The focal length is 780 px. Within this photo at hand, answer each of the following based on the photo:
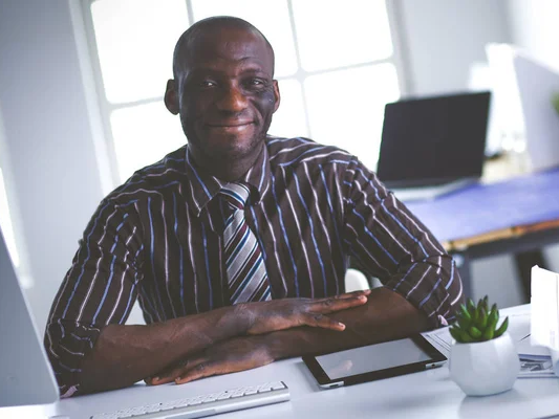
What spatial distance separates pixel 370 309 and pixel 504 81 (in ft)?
7.44

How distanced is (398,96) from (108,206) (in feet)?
8.76

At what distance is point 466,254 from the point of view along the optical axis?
237 cm

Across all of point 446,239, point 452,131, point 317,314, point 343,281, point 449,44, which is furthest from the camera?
point 449,44

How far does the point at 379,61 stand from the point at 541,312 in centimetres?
310

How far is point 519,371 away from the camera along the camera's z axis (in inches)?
42.0

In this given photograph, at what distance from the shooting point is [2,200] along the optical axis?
3.95m

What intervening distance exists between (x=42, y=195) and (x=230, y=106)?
2547 millimetres

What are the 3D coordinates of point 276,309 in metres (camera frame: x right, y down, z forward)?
(-0.01, 0.18, 1.43)

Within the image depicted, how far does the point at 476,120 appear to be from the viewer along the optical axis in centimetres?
311

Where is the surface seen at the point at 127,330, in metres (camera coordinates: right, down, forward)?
(-0.28, 0.22, 1.42)

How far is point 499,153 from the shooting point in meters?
3.73

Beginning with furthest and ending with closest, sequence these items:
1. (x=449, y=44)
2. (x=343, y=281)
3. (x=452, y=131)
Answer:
(x=449, y=44) → (x=452, y=131) → (x=343, y=281)

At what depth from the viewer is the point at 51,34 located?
386cm

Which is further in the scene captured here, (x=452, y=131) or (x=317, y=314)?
(x=452, y=131)

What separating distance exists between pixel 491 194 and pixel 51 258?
88.5 inches

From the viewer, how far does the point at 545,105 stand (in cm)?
323

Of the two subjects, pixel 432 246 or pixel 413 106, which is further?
pixel 413 106

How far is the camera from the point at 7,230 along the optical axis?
13.1 ft

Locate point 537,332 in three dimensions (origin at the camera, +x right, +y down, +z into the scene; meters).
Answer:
(0.34, 0.16, 1.02)

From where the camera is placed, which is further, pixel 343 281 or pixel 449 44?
pixel 449 44

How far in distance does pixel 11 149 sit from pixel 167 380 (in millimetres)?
2854

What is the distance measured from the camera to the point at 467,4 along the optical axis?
150 inches
